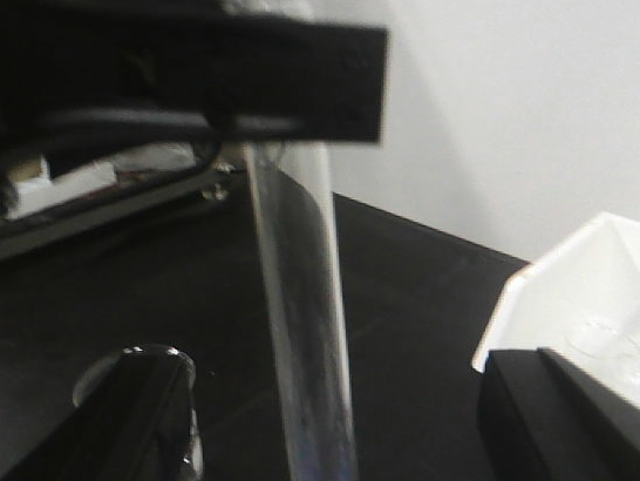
[INFO] the spot at pixel (258, 80) distance from viewpoint: 4.0 inches.
[INFO] range to the spot at pixel (284, 27): 3.9 inches.
[INFO] farther object (the spot at pixel (267, 434) | the spot at pixel (600, 421)): The spot at pixel (267, 434).
[INFO] depth to the spot at pixel (412, 349): 23.8 inches.
[INFO] the spot at pixel (20, 363) distance from lens: 23.7 inches.
[INFO] est. distance the spot at pixel (20, 363) to the spot at pixel (258, 80): 23.6 inches.
[INFO] the spot at pixel (431, 372) depth estimate: 22.4 inches.
[INFO] real distance the spot at pixel (600, 421) to the spot at pixel (431, 372): 19.7 inches.
